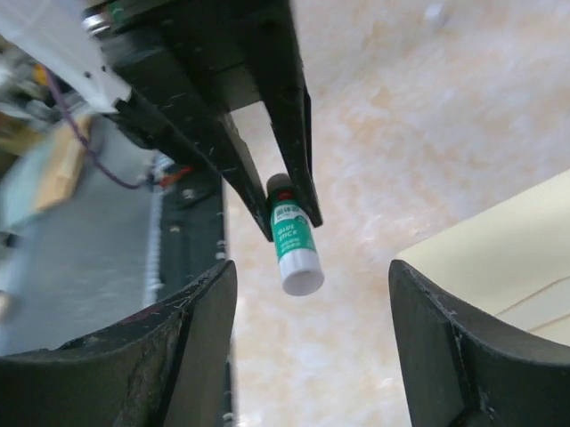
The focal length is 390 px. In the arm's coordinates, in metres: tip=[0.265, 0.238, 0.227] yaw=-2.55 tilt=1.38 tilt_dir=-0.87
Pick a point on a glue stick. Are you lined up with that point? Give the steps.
Glue stick: at (296, 253)
Going straight down, the gripper lands at: (447, 348)
Gap right in the picture ≈ -0.017 m
Gap up in the picture ≈ 0.015 m
Picture right, in the arm's axes = (cos(yaw), sin(yaw)) = (cos(-2.55), sin(-2.55)) = (-0.830, -0.558)
Picture up, in the arm's axes = (-sin(yaw), cos(yaw)) = (0.558, -0.830)
Move = gap right * picture right + gap up * picture up = -0.017 * (-0.830, -0.558) + 0.015 * (0.558, -0.830) = (0.022, -0.003) m
New position = tip + move = (0.265, 0.238) + (0.022, -0.003) = (0.287, 0.235) m
Distance to move = sqrt(0.022^2 + (-0.003)^2) = 0.022 m
Lined up (within 0.02 m)? 0.022 >= 0.02, so no
